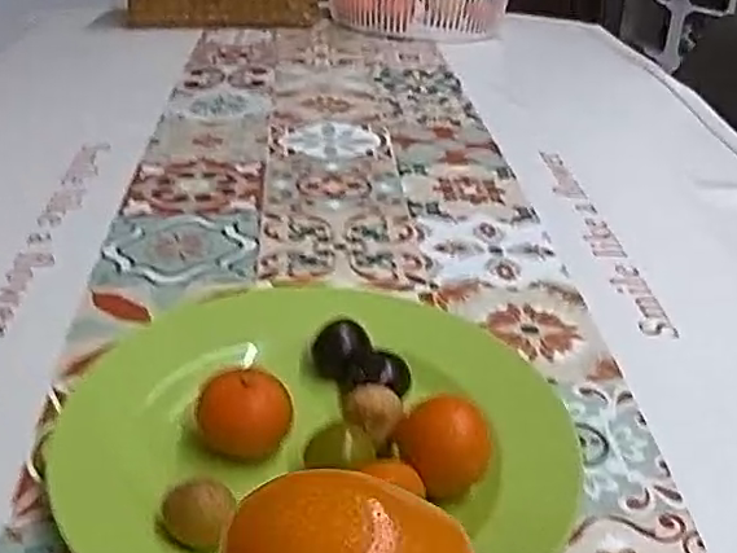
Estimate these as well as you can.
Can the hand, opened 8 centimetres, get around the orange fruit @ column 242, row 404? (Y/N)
Y.

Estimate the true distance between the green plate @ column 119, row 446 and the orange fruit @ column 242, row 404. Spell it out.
Six centimetres.

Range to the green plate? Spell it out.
Thirty-two centimetres.

